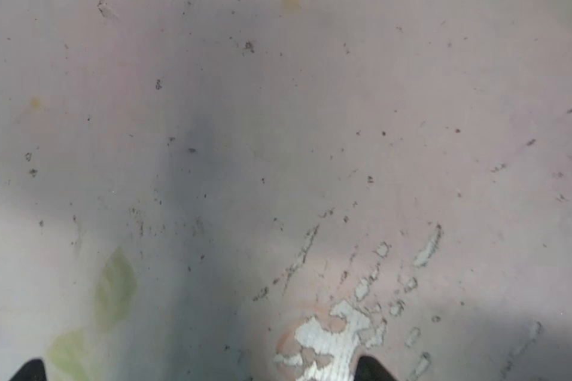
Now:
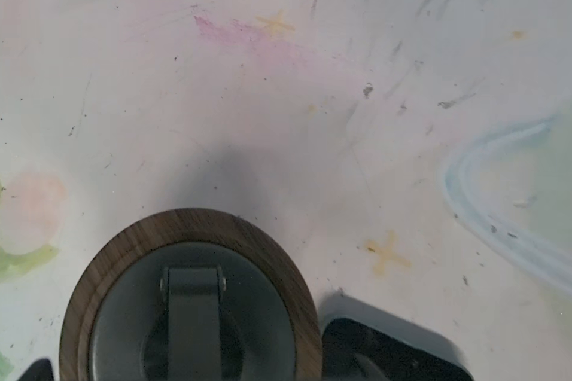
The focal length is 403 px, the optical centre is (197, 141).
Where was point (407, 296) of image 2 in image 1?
[333, 20]
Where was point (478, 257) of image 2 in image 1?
out of view
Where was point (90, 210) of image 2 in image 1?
out of view
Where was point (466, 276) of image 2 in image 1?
out of view
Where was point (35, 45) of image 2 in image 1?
out of view
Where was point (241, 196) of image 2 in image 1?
out of view
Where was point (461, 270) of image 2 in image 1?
out of view
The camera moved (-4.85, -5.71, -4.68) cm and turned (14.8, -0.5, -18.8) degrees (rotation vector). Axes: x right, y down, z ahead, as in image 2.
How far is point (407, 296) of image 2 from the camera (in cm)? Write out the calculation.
In image 1: (333, 20)
Lens distortion: small, but non-square pixels can throw off triangulation
Depth by eye ≈ 20.3 cm
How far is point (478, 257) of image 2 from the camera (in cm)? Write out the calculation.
In image 1: out of view, so can't triangulate
Depth by eye ≈ 20.5 cm
